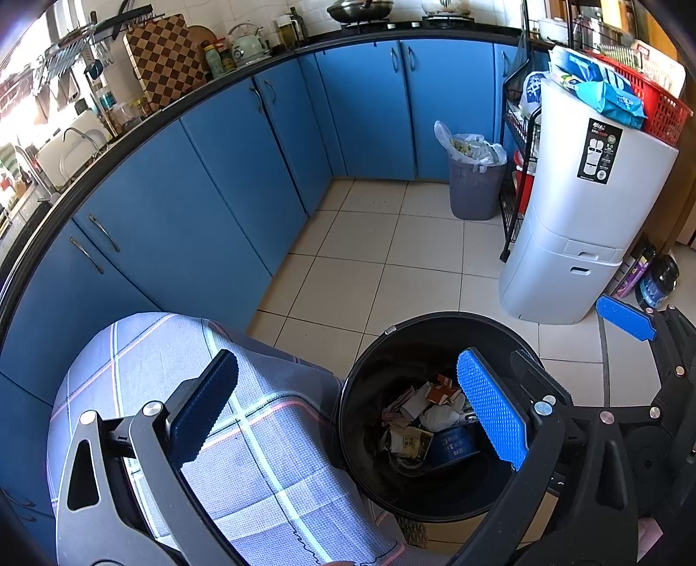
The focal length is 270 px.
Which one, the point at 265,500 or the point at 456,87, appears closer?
the point at 265,500

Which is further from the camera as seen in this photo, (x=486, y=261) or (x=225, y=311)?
(x=486, y=261)

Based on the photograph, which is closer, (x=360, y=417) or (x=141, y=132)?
(x=360, y=417)

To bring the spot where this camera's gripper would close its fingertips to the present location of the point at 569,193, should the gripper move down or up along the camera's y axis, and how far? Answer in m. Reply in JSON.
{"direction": "up", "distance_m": 0.218}

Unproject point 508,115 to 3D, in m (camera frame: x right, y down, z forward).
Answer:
(0.580, -0.594, 0.701)

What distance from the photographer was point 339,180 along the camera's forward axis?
1.45 metres

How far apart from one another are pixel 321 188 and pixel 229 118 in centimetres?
68.3

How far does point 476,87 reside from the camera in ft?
2.57

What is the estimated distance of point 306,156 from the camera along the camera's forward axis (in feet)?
3.69

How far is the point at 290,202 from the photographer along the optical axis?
1.09m

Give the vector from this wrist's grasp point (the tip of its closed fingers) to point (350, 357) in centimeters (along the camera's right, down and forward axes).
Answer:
(1.2, 21.0, 70.6)

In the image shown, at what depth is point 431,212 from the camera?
3.812ft

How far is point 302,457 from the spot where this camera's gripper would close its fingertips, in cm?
9.8

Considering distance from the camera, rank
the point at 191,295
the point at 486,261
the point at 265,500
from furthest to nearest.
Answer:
the point at 486,261 → the point at 191,295 → the point at 265,500

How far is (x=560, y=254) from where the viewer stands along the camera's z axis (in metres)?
0.52

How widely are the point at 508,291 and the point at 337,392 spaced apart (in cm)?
72.9

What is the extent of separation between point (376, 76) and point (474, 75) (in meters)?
0.41

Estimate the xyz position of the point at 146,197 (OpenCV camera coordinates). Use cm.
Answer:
(-47.6, -19.8, 48.5)

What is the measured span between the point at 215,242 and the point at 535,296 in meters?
0.98

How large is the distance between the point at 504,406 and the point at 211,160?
0.83 metres

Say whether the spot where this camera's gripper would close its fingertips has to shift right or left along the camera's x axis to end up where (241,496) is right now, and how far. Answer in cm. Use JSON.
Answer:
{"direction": "left", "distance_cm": 7.9}

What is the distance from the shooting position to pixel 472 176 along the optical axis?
89.8cm

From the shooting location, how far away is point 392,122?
105.0 cm

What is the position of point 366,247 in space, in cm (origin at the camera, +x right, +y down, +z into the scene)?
(7.8, -13.4, 110.5)

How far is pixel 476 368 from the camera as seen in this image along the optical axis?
0.290 ft

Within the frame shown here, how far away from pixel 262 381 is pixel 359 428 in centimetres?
22.8

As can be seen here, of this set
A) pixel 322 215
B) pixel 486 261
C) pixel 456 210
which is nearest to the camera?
pixel 486 261
